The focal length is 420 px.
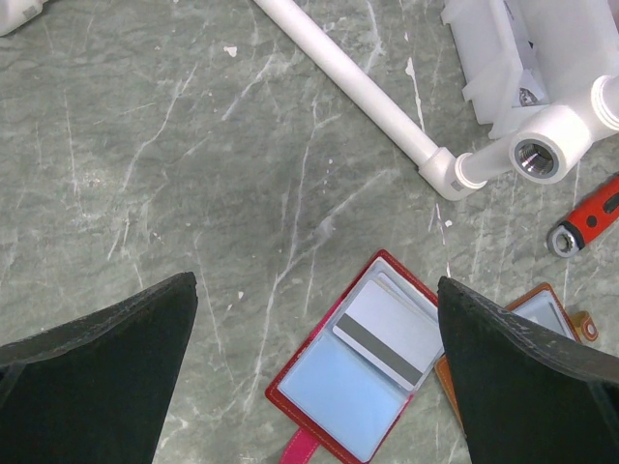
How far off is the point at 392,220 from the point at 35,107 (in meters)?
0.31

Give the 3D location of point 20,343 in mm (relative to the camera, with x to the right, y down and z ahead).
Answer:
(-61, 23, 90)

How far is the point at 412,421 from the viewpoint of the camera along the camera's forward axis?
0.35 m

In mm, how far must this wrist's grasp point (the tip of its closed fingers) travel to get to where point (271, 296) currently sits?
208

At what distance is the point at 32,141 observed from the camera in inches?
13.40

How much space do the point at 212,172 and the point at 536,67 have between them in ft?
1.22

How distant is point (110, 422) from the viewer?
9.5 centimetres

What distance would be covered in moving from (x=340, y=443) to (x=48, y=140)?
336mm

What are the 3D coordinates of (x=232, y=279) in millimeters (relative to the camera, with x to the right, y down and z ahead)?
(-63, 39, 348)

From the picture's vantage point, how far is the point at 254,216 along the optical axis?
362 mm

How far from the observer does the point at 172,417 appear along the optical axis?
32.1 centimetres

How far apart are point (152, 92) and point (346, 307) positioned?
0.814 feet

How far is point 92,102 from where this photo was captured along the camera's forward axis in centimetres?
35.5

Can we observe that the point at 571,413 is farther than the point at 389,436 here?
No

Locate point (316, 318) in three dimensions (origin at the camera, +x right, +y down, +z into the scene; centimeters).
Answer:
(0.7, 7.4, 35.5)

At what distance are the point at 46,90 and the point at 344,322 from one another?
1.013ft

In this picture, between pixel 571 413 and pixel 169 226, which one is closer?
pixel 571 413

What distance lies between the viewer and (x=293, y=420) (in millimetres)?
335

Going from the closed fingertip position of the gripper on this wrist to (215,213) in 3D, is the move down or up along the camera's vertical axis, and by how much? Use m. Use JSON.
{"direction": "up", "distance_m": 0.034}

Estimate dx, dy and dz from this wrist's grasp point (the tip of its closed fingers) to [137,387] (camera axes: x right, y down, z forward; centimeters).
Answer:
(-4.6, 2.1, -4.2)

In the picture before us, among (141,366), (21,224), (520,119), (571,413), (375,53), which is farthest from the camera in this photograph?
(375,53)

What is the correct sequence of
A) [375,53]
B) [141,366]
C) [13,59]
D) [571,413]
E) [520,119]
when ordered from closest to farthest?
1. [571,413]
2. [141,366]
3. [13,59]
4. [520,119]
5. [375,53]

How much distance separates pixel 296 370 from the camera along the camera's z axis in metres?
0.34

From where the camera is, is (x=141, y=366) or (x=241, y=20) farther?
(x=241, y=20)

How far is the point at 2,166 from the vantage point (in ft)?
1.09

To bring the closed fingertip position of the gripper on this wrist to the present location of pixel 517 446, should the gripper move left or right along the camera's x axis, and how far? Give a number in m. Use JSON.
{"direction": "right", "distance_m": 0.040}

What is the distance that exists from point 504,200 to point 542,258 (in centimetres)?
7.0
